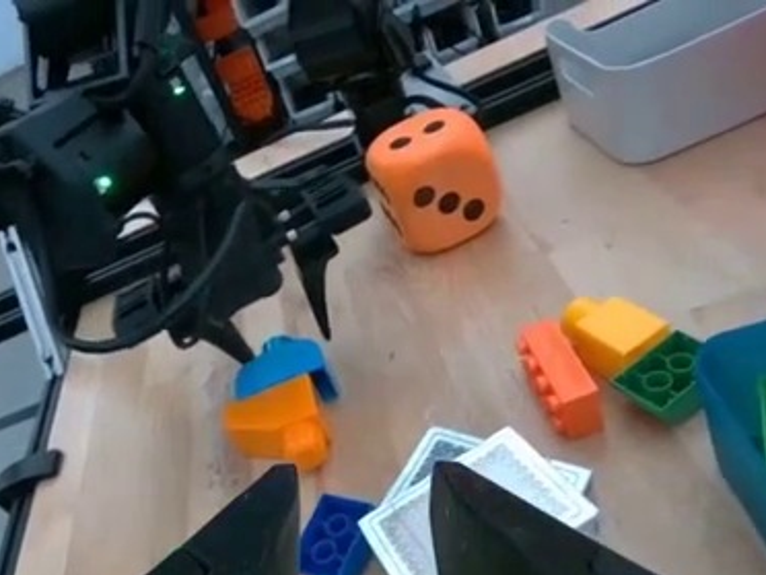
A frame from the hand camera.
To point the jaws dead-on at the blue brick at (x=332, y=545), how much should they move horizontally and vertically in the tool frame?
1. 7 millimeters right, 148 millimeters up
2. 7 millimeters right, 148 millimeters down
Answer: 2.
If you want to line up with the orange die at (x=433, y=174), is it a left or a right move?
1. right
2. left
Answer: 1.
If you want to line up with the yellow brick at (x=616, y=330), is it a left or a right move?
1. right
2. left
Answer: 1.
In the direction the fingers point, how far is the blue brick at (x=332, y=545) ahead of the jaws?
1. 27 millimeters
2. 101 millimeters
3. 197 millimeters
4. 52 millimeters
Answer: 3.
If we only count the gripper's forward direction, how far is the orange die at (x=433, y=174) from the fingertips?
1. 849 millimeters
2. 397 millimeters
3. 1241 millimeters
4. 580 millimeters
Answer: 2.
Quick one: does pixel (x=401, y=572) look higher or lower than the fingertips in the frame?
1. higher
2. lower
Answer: 2.
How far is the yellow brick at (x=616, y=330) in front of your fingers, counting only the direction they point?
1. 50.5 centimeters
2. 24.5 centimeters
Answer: 2.
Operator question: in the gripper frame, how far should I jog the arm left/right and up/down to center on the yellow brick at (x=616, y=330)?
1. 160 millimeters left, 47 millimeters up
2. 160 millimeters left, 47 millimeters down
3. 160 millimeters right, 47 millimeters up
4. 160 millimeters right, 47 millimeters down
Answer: 4.
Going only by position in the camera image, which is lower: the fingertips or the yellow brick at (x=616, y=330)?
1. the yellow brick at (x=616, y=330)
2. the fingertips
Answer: 2.
